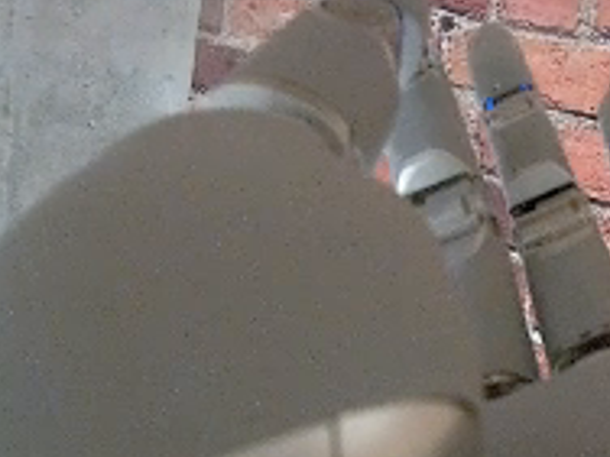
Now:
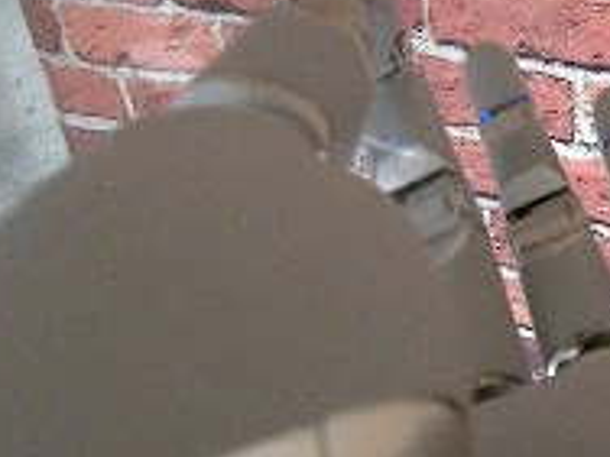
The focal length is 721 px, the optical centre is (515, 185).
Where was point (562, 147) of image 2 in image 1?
out of view
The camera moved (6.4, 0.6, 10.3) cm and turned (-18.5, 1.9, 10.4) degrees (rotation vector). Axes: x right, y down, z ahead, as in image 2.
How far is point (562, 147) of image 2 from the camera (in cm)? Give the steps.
In image 1: out of view, so can't triangulate
Depth ≈ 62.5 cm
